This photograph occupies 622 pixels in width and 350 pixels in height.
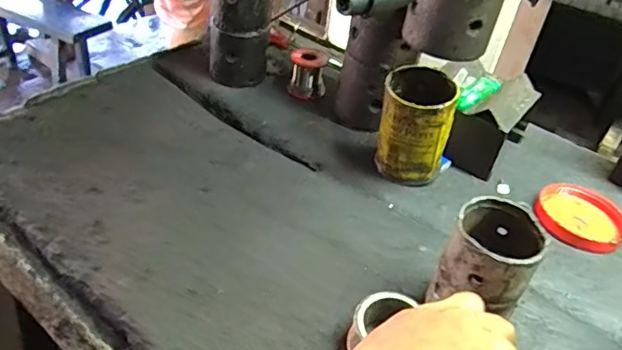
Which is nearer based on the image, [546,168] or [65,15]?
[546,168]

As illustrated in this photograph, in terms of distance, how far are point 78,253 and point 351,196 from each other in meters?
0.283

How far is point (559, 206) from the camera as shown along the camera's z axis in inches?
23.64

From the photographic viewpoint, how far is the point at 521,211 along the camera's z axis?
0.429m

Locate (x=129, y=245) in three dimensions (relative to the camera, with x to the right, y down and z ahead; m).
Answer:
(-0.171, 0.065, 0.496)

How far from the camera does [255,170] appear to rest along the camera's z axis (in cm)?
60.8

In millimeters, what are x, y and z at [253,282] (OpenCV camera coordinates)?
(-52, 96, 484)

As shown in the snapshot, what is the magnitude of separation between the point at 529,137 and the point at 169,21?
142.5 cm

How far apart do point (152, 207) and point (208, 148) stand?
0.360ft

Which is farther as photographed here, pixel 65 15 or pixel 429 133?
pixel 65 15

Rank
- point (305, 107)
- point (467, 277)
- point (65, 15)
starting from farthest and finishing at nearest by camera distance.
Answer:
point (65, 15), point (305, 107), point (467, 277)

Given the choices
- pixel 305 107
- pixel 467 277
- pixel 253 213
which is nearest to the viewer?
pixel 467 277

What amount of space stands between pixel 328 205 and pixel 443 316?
270 millimetres

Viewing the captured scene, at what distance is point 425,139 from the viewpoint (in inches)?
21.52

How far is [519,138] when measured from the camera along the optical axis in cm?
69.2

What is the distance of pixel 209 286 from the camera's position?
47.4cm

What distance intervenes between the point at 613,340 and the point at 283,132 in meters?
0.407

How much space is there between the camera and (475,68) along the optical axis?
666 mm

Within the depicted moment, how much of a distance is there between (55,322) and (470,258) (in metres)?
0.363

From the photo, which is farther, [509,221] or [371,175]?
[371,175]

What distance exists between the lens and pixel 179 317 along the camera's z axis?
0.438m

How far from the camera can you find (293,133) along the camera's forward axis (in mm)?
665

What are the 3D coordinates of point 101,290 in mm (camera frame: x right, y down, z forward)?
(-178, 97, 450)
